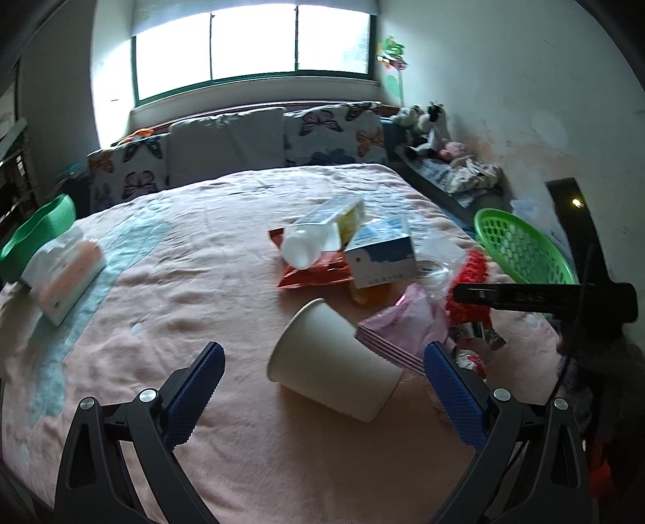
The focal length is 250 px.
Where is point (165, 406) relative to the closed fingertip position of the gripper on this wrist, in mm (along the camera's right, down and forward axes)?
(-52, 9, -68)

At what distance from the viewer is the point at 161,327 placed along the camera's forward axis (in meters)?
0.231

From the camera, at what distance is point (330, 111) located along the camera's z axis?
105.3 cm

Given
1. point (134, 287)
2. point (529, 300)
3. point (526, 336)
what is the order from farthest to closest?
point (134, 287) → point (526, 336) → point (529, 300)

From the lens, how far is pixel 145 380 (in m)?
0.181

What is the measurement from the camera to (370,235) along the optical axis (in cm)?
25.1

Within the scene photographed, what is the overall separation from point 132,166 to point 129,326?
1088mm

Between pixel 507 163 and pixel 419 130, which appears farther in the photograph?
pixel 419 130

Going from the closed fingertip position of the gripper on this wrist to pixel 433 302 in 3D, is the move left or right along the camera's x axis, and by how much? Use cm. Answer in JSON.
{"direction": "right", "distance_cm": 8.0}

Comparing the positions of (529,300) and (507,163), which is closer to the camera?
(529,300)

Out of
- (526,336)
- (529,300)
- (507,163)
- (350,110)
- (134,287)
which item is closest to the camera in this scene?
(529,300)

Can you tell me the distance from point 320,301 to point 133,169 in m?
1.241

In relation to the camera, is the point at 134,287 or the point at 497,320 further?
the point at 134,287

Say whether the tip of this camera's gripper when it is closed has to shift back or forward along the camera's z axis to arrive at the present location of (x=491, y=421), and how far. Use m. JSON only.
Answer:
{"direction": "back", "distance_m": 0.075}

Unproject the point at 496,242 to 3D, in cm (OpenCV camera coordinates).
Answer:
(41.0, -7.6, 47.6)

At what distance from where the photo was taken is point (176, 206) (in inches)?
17.38

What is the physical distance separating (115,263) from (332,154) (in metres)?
1.075

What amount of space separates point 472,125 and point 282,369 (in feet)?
4.792

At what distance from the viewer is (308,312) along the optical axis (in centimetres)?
17.2

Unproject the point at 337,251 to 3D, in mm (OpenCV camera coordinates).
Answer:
(18, -27, 293)

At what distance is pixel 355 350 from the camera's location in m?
0.160

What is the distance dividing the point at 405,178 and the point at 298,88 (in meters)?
1.104

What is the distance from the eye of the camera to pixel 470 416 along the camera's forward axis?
62mm

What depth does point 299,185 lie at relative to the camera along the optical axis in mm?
498

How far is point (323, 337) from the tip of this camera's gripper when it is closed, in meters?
0.033

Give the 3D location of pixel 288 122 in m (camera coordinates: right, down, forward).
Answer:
(-0.163, -0.732, 1.034)

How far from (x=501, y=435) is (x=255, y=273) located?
28.7cm
